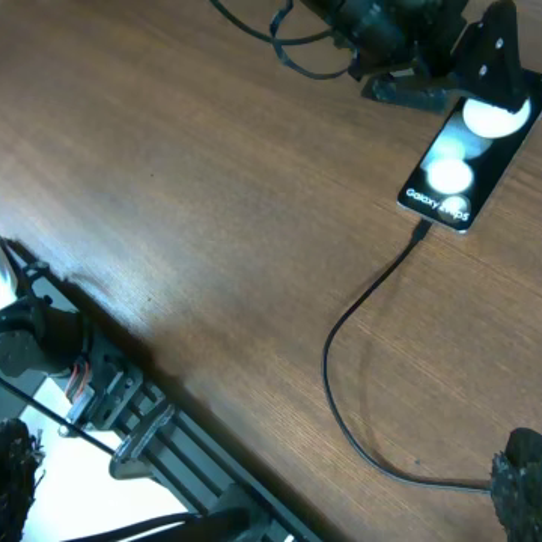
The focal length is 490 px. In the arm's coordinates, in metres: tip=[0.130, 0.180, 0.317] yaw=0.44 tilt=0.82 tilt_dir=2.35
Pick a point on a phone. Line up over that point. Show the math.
Phone: at (461, 167)
Spot straight below the gripper: (410, 442)
Offset right in the picture ≈ 0.063 m
Offset up in the picture ≈ 0.232 m
Picture right, in the arm's axes = (cos(yaw), sin(yaw)) = (cos(0.44), sin(0.44)) = (0.905, 0.426)
Picture up, in the arm's axes = (-sin(yaw), cos(yaw)) = (-0.426, 0.905)
Move = offset right × picture right + offset up × picture up = 0.063 × (0.905, 0.426) + 0.232 × (-0.426, 0.905) = (-0.042, 0.237) m
Target = tip + move = (0.130, 0.180) + (-0.042, 0.237) = (0.088, 0.417) m
Length of the move = √((-0.042)² + 0.237²) = 0.241 m
Already lined up (within 0.02 m)? 0.241 ≥ 0.02, so no
